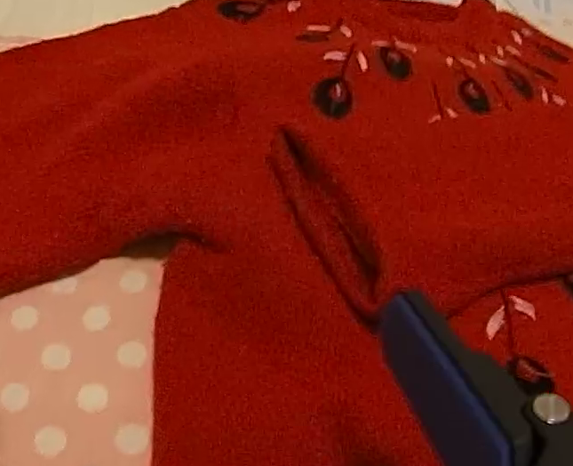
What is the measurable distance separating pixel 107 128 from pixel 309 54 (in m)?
0.12

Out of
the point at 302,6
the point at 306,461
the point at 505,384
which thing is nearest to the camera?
the point at 505,384

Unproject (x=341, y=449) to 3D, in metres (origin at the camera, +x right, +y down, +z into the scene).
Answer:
(0.019, 0.065, 0.154)

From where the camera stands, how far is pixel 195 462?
14.6cm

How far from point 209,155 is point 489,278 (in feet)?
0.41

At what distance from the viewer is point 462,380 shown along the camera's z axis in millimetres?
89

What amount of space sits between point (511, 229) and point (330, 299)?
0.277 ft

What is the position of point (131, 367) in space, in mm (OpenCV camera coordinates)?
(-48, 45, 167)

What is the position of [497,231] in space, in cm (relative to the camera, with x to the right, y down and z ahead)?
(8.6, 0.2, 20.9)

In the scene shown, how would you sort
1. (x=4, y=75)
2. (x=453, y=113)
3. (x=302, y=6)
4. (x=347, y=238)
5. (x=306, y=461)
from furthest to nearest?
(x=302, y=6), (x=453, y=113), (x=4, y=75), (x=347, y=238), (x=306, y=461)

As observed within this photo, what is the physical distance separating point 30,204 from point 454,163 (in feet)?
0.63

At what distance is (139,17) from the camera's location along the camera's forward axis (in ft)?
0.98

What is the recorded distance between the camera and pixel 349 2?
1.115ft

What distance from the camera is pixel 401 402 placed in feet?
0.55

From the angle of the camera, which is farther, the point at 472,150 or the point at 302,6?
the point at 302,6

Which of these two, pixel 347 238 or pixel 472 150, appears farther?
pixel 472 150

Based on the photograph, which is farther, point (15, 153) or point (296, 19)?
point (296, 19)

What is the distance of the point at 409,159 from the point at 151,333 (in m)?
0.14

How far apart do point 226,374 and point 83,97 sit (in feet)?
0.49

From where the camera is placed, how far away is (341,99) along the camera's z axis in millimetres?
271

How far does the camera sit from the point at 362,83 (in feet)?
0.92

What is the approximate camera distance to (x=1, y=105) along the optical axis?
0.741 feet

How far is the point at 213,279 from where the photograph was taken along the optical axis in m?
0.18
